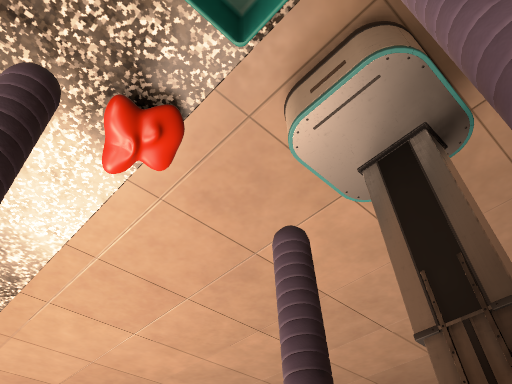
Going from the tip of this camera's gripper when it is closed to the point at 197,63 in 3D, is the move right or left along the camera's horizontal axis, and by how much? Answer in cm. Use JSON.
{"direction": "left", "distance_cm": 5.5}

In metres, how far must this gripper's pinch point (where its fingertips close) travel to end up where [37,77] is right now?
0.06

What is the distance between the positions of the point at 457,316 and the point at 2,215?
890mm

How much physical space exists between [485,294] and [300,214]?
42.87 inches

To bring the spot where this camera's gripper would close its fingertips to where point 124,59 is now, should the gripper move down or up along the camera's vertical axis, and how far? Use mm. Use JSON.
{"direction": "up", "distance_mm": 104}

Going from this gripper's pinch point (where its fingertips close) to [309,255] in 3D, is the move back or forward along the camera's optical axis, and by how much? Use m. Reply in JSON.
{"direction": "forward", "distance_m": 0.029}

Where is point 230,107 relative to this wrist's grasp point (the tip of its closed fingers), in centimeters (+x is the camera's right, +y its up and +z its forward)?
(-9.2, 29.0, 134.6)

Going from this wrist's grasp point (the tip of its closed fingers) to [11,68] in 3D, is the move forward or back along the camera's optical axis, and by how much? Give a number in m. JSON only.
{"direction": "back", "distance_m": 0.025}

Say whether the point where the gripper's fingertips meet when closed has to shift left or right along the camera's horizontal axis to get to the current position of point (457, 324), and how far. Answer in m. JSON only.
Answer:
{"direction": "right", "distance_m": 0.446}

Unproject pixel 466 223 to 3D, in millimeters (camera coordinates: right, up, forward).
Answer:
(515, -77, 965)

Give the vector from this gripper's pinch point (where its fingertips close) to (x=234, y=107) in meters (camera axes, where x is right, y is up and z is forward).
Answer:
(-0.077, 0.290, 1.346)

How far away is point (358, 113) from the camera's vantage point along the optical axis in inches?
47.61

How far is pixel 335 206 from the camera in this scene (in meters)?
1.86

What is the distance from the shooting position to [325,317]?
8.427ft

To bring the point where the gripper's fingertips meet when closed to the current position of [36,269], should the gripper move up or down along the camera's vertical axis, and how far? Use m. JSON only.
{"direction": "down", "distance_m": 0.151}

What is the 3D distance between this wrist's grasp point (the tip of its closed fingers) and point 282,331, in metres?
0.08

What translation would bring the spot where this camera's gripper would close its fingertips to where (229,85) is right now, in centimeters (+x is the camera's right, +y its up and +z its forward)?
(-9.1, 35.6, 128.4)

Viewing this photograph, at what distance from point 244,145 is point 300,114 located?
0.43 meters

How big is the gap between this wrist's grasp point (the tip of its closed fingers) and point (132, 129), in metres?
0.29

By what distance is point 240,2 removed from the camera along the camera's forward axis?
13.96 inches
